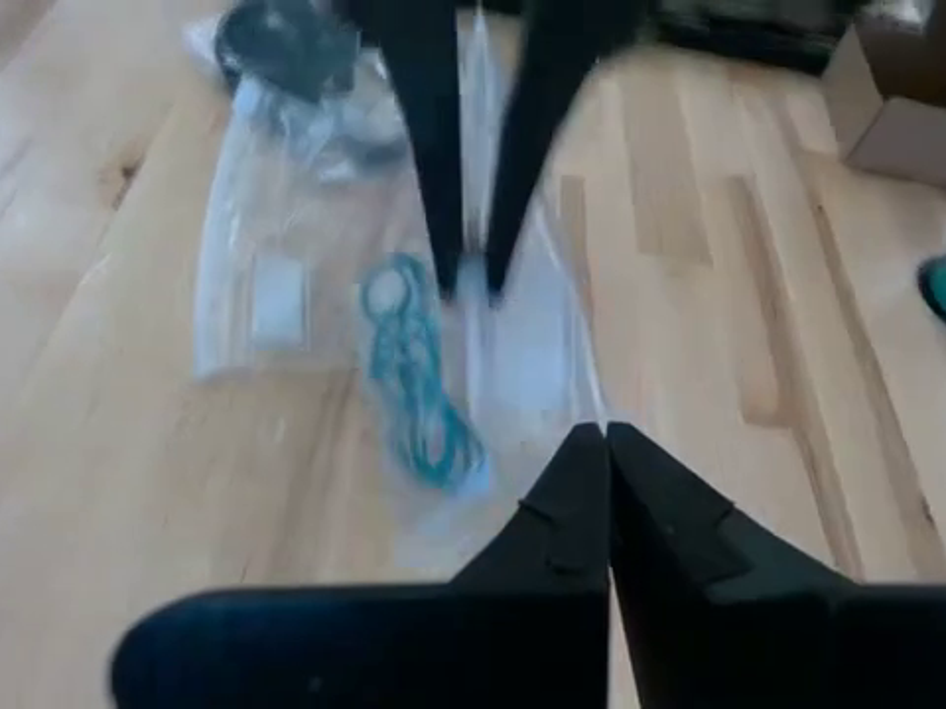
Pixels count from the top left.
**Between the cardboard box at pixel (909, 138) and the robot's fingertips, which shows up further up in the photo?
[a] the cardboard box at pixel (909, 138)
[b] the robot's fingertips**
[a] the cardboard box at pixel (909, 138)

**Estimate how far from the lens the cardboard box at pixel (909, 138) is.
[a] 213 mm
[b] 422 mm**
[b] 422 mm

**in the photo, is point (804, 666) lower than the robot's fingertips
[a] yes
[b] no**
[a] yes

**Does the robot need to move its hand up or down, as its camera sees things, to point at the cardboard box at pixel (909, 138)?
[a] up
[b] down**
[a] up

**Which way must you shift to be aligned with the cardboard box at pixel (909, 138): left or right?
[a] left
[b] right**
[b] right

